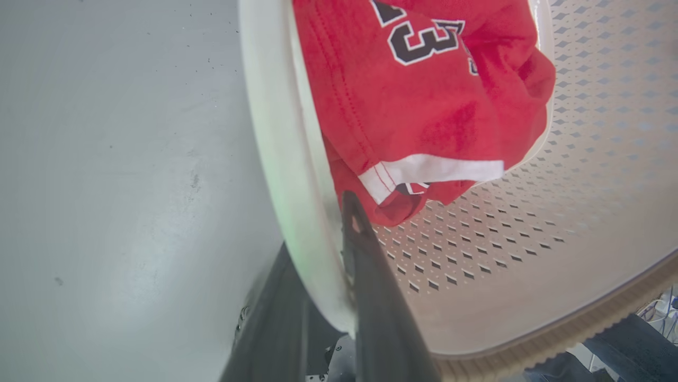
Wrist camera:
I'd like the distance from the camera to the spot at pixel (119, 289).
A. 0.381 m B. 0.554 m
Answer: A
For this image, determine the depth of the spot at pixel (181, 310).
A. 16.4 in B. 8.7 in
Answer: A
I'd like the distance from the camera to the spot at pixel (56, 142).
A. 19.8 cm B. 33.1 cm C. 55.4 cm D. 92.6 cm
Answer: B
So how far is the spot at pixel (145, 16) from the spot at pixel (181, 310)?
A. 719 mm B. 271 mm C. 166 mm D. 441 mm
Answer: D
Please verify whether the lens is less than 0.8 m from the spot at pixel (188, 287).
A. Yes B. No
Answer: A
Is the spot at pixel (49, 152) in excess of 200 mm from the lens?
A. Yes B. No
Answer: A
